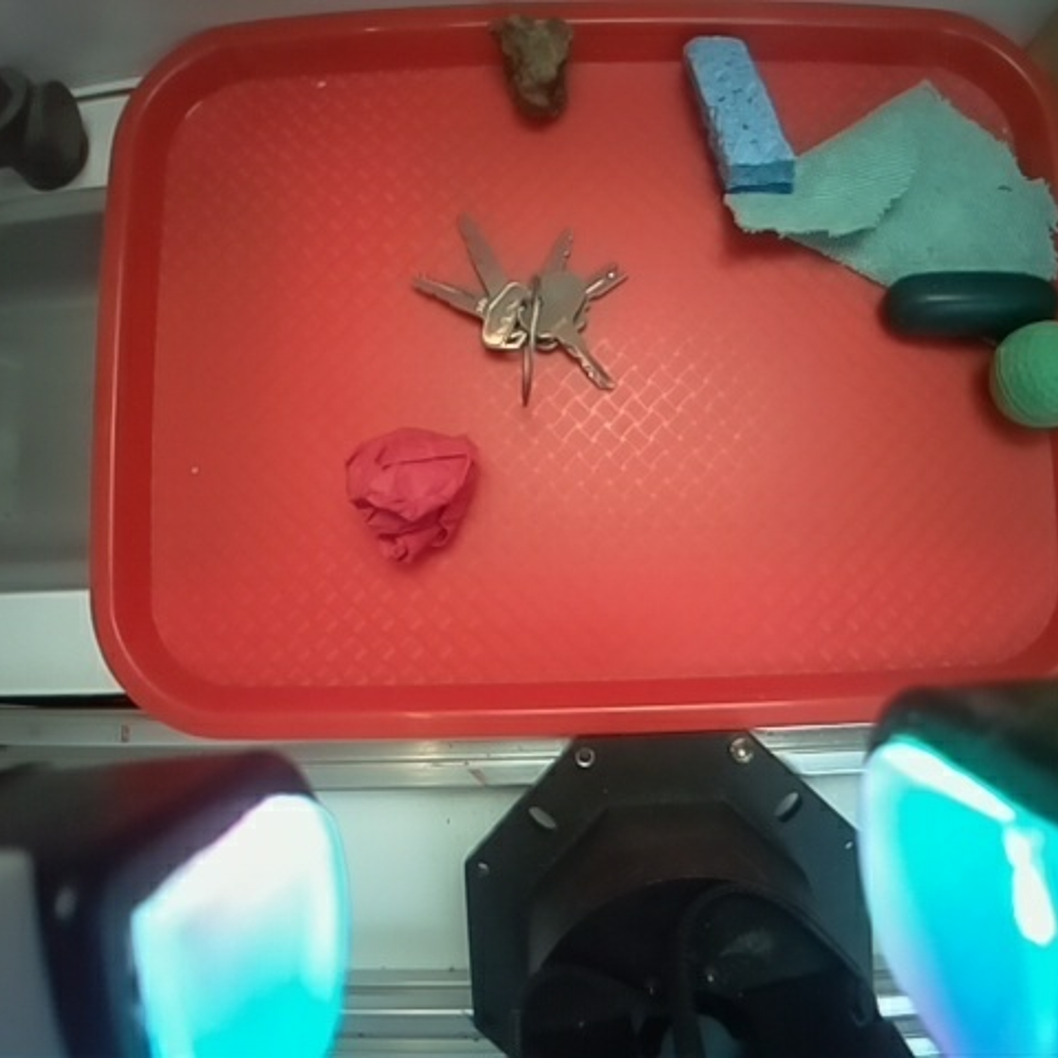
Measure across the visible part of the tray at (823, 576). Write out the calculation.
Physical size: about 36.2 cm
Opposite edges: (98, 385), (983, 353)
Size in the image = sqrt((983 - 98)^2 + (385 - 353)^2) = 886 px
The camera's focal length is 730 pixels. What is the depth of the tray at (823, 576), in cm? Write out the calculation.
Distance = focal length * physical size / size in the image = 730 * 36.2 / 886 = 29.8 cm
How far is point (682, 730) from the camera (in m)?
0.268
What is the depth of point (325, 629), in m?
0.286
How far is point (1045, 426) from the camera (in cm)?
27.7
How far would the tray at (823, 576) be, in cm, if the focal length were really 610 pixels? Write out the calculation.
Distance = focal length * physical size / size in the image = 610 * 36.2 / 886 = 24.9 cm
